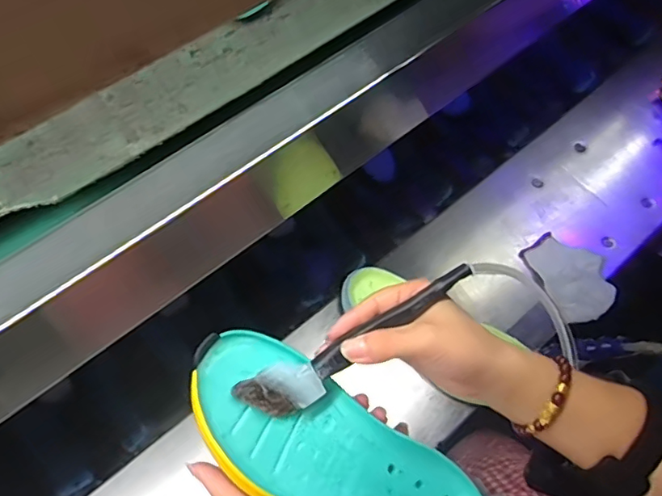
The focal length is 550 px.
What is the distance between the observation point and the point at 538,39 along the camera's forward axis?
3.243 feet

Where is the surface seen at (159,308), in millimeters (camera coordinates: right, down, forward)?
(-247, 89, 811)

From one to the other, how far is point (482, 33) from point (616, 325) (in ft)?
1.990

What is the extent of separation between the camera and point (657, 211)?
0.860 m

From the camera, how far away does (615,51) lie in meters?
1.048

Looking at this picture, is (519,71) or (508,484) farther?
(519,71)

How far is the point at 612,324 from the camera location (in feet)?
3.391

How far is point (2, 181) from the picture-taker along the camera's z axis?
0.372 metres

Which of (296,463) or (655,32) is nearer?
(296,463)

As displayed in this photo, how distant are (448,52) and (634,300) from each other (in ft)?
1.863

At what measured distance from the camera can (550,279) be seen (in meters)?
0.777

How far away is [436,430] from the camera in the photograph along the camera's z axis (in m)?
0.698

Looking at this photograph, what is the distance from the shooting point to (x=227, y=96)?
407 mm

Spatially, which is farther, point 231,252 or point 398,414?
point 231,252

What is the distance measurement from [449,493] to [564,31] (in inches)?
36.16

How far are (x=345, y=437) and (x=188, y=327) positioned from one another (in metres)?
0.489

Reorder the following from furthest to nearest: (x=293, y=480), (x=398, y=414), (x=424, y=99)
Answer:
(x=424, y=99), (x=398, y=414), (x=293, y=480)

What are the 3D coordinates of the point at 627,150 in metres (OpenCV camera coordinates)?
(0.509, -0.167, 0.905)

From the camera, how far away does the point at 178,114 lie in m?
0.398

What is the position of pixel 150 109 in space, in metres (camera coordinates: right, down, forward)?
(-0.128, -0.099, 0.398)

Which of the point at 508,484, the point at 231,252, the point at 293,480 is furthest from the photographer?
the point at 231,252

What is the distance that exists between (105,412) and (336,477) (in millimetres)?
524

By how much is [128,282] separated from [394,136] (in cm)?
48.0
